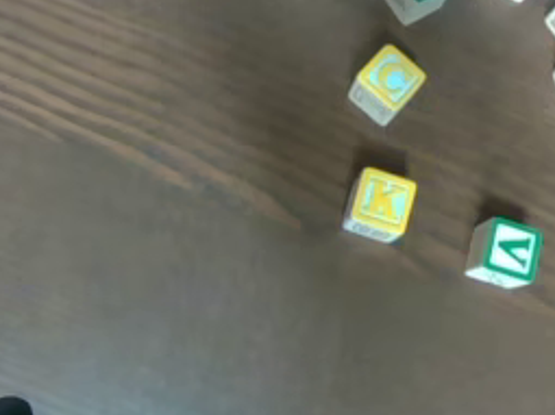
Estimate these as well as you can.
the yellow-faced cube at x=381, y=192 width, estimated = 33 millimetres
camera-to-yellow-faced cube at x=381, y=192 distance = 379 millimetres
